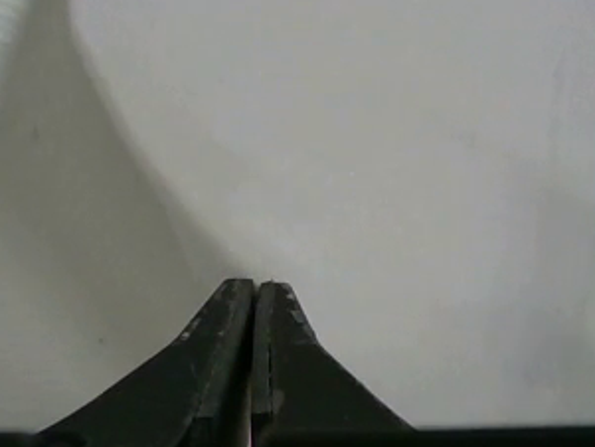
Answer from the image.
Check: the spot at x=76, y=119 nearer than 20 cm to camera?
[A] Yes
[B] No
B
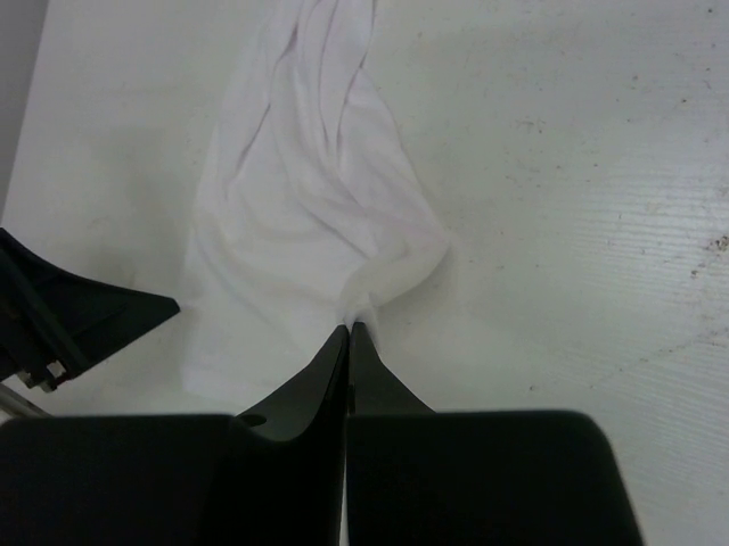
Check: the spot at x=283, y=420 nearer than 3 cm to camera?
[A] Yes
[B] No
B
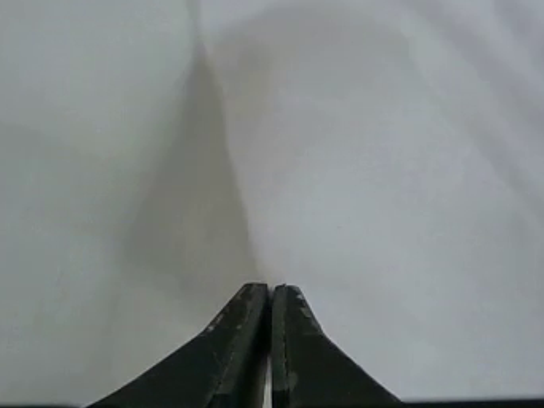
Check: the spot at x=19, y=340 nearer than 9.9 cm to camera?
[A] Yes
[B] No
B
